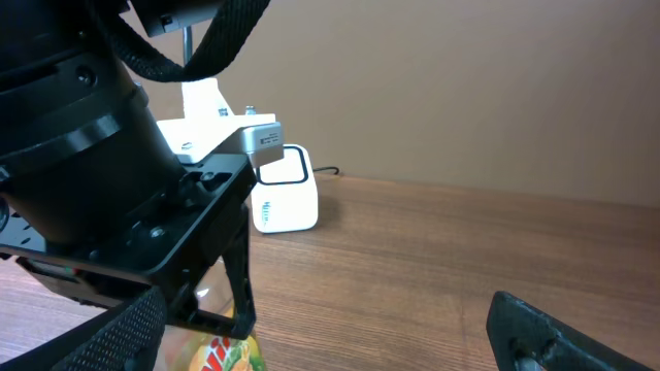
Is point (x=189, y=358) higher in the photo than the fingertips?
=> No.
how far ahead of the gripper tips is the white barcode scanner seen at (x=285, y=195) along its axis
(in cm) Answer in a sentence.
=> To be level with the white barcode scanner seen at (x=285, y=195), the gripper must still advance 33.7 cm.
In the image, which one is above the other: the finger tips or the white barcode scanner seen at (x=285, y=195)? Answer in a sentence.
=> The white barcode scanner seen at (x=285, y=195) appears above the finger tips in the image.
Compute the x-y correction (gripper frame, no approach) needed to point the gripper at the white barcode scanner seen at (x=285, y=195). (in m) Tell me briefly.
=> Go 0.059 m left and 0.131 m down.
